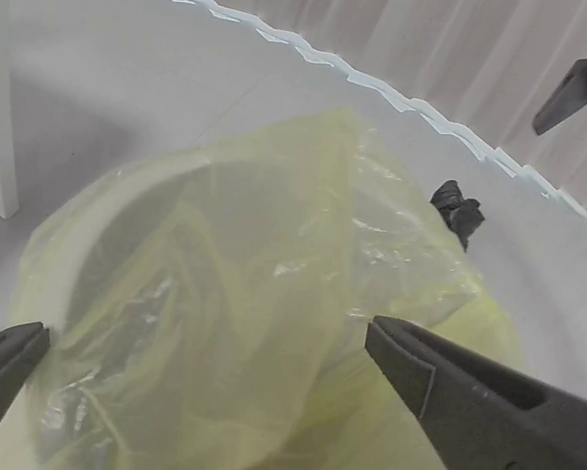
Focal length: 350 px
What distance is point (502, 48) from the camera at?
1.110 meters
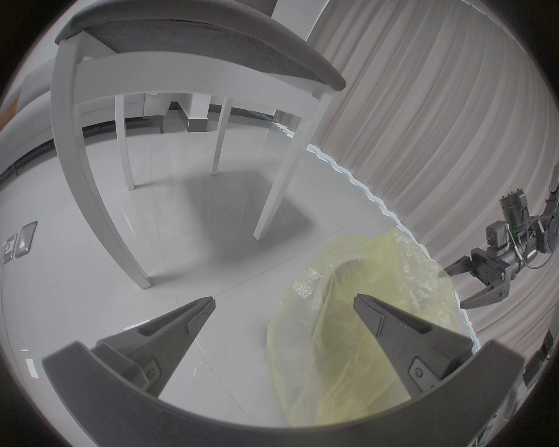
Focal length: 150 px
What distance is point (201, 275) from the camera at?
0.329 meters
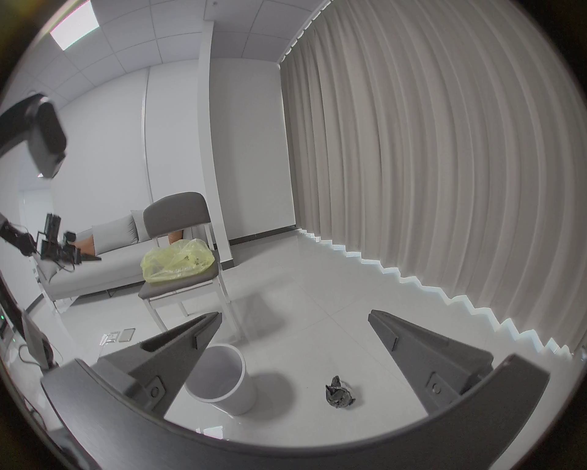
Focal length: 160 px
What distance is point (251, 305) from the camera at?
1.028 meters
